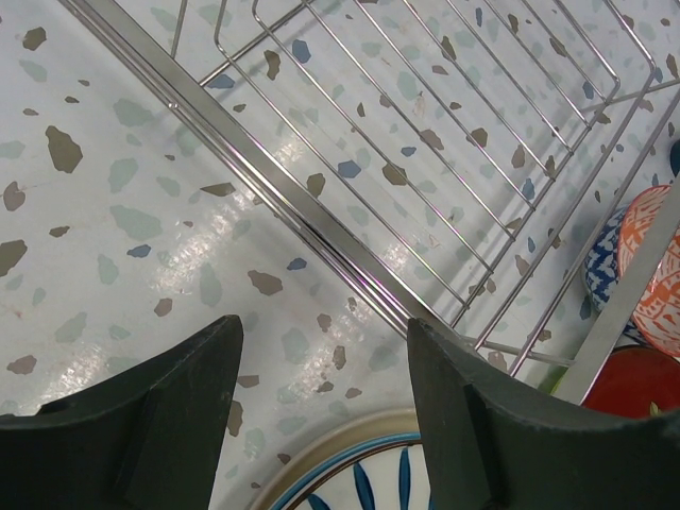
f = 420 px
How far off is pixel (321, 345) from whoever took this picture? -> ~24.5 centimeters
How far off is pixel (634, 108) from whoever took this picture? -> ~34.8 centimeters
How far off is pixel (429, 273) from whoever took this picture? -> ~27.6 centimeters
